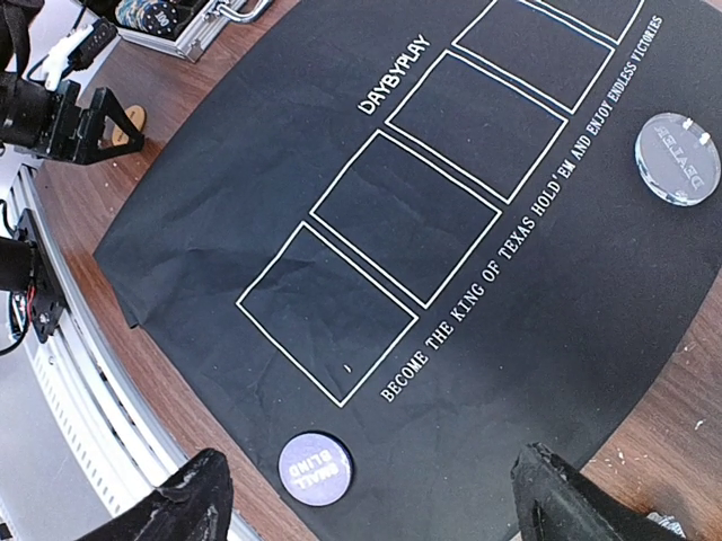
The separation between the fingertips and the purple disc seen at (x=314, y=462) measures 13.9 centimetres.
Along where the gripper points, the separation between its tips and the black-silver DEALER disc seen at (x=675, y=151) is 12.5 centimetres.
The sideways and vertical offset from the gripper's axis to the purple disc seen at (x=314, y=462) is 3.3 centimetres to the left and 10.5 centimetres down.
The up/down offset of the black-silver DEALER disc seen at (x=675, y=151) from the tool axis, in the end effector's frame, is 8.3 centimetres up.
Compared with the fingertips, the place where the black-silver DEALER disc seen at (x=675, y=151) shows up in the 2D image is higher.
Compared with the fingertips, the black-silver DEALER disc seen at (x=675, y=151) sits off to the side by 18.7 centimetres to the right.
